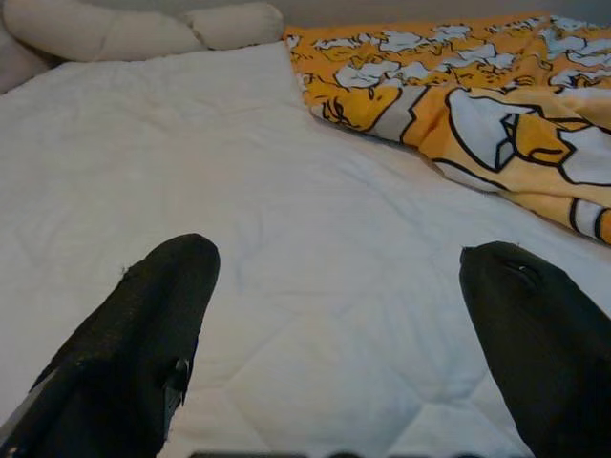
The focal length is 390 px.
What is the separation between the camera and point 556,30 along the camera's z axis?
1029 millimetres

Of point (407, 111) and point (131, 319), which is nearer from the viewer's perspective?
point (131, 319)

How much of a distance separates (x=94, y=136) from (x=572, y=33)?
1.133 metres

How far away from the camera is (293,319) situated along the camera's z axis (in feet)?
1.107

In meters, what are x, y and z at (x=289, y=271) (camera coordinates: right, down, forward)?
(-0.018, 0.041, 0.381)

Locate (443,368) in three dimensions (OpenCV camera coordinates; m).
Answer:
(0.106, 0.109, 0.305)

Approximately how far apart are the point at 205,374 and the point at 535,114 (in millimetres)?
489

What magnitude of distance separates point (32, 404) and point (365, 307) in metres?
0.305

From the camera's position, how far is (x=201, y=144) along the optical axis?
0.625 meters

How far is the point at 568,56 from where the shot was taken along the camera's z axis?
2.776 ft

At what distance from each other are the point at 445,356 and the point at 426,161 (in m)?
0.289

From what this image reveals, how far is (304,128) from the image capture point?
0.643 m

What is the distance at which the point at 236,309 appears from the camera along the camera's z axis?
34.9 cm

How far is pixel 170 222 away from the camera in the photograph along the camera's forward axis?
0.459 metres

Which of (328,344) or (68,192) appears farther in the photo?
(68,192)

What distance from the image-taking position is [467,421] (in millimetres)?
288

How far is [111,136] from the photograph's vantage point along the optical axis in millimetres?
679

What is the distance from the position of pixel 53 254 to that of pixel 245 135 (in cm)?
33.2

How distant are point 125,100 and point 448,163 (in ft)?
2.268

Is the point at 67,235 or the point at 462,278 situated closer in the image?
the point at 462,278

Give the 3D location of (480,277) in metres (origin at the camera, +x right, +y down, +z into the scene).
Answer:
(0.041, 0.011, 0.093)

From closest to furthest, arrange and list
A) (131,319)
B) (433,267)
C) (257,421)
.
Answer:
(131,319)
(257,421)
(433,267)

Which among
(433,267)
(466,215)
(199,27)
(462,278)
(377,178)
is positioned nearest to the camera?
(462,278)
